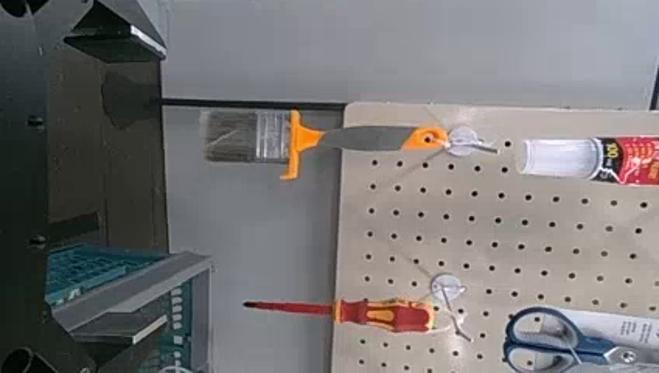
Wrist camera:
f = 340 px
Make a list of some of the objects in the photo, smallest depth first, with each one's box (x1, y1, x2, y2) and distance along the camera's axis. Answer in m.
1. red glue tube: [518, 137, 659, 185]; 0.262 m
2. teal plastic basket: [45, 244, 165, 306]; 0.284 m
3. blue scissors: [504, 306, 659, 373]; 0.305 m
4. red screwdriver: [244, 298, 435, 333]; 0.330 m
5. beige pegboard: [333, 103, 659, 373]; 0.384 m
6. white pegboard hook: [431, 274, 474, 342]; 0.402 m

